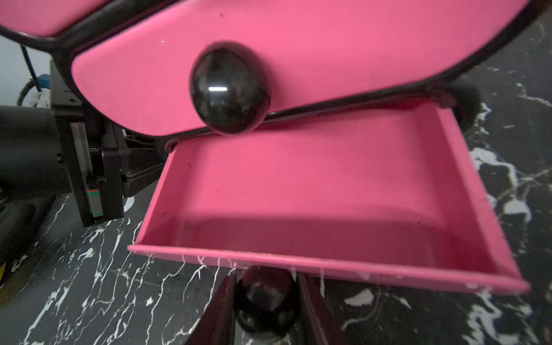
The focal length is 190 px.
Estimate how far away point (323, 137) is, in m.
0.129
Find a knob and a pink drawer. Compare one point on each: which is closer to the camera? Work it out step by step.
Knob: pixel (228, 80), depth ~ 6.8 cm
Pink drawer: pixel (351, 195), depth ~ 11.4 cm
Depths: 6.8 < 11.4
Answer: knob
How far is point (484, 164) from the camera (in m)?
0.114
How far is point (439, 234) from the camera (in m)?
0.095
